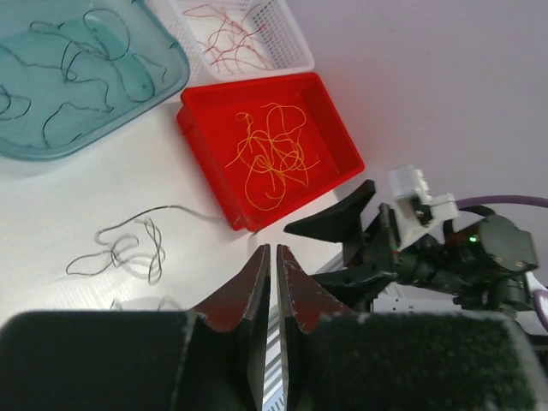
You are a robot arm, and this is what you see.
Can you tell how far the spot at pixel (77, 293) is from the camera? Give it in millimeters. 478 mm from the camera.
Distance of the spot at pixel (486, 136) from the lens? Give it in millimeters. 705 mm, roughly.
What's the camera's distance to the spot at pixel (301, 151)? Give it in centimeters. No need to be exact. 87 cm, roughly.
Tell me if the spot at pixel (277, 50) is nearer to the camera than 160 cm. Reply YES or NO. YES
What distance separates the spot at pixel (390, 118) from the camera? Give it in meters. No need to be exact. It's roughly 0.82 m from the lens.
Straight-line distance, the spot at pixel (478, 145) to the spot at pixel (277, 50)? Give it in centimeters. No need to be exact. It's about 55 cm.
